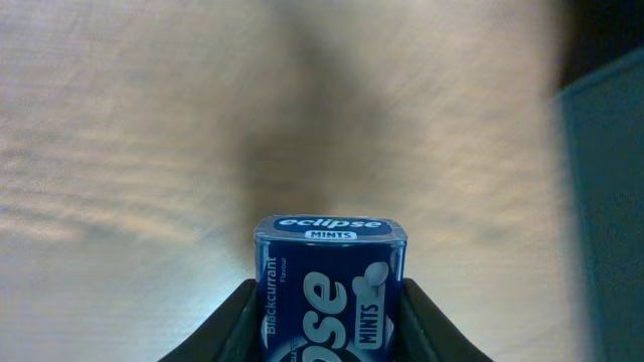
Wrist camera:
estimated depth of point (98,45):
19 centimetres
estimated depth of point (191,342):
6 centimetres
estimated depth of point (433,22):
21 centimetres
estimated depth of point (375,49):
20 centimetres
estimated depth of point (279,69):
19 centimetres
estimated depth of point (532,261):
19 centimetres
